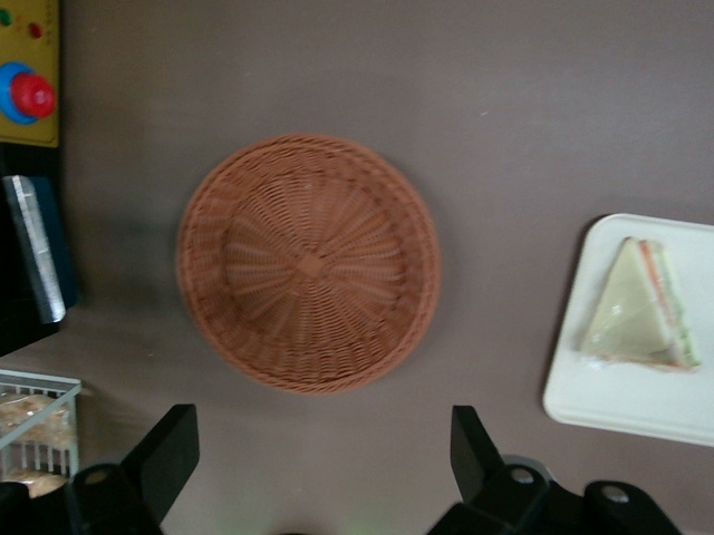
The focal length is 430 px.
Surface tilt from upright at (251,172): 36°
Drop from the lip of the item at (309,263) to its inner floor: 4.2 cm
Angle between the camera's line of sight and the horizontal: 76°
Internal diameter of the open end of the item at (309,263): 27.5 cm
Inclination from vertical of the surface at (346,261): 89°
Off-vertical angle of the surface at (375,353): 37°
